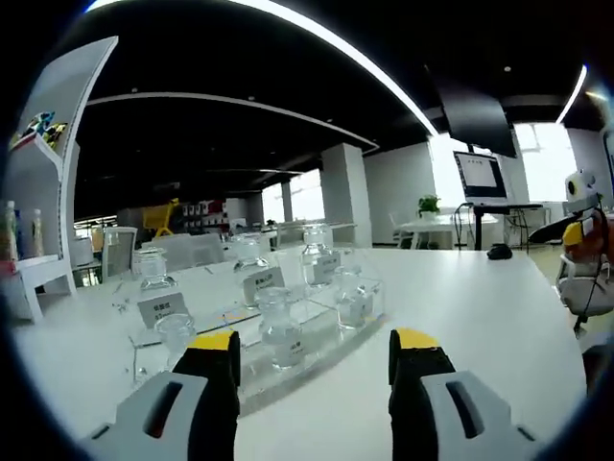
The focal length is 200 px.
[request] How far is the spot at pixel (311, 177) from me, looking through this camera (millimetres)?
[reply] 5563 mm
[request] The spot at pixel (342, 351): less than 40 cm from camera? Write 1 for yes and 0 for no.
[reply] 1
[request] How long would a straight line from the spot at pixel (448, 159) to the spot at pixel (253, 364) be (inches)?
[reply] 200 in
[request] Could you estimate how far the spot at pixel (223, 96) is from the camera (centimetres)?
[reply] 209 cm
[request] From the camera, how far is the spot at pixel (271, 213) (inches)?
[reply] 240 in
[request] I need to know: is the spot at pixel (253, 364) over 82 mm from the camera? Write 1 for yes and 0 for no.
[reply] 1
